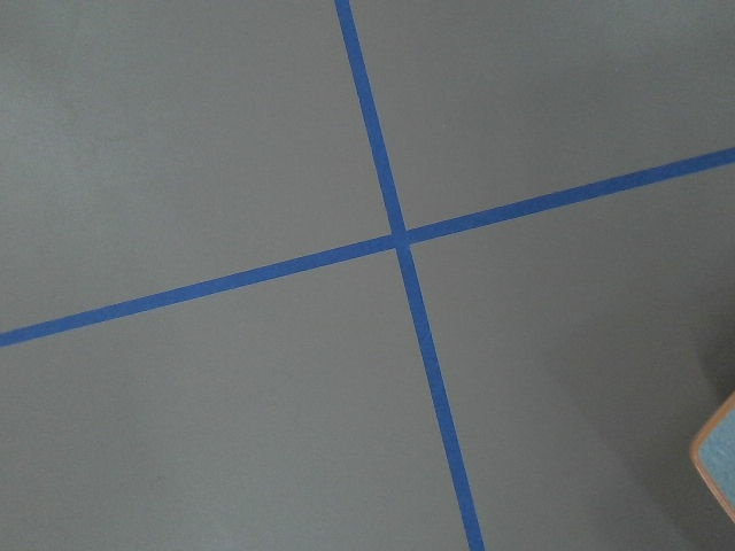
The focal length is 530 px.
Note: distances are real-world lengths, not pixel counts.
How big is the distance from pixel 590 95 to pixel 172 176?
29.5 centimetres

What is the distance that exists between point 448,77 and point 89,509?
39.8 cm

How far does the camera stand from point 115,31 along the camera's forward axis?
391 millimetres

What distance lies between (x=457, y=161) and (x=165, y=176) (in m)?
0.208

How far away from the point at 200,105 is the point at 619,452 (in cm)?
37.4

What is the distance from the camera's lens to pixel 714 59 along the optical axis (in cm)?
35.2

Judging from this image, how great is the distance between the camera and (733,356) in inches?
13.56

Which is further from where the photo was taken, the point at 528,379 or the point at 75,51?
the point at 75,51

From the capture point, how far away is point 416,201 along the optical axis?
36.7 cm

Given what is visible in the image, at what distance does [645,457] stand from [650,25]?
28.7 centimetres

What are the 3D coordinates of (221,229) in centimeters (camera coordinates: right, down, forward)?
(-10.4, -3.5, 37.9)

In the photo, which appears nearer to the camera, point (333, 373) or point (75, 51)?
point (333, 373)

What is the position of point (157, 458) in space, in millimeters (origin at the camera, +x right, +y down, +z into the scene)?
(-148, 128, 378)

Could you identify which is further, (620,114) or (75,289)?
(75,289)

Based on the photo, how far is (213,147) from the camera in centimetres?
38.1

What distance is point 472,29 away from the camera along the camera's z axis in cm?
36.7

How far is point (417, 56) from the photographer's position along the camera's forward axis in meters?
0.370

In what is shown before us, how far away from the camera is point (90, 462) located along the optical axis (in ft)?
1.254

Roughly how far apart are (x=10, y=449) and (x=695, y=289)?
49.2 centimetres

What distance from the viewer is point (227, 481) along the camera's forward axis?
0.372 metres

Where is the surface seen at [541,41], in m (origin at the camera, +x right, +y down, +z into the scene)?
(0.118, -0.161, 0.362)
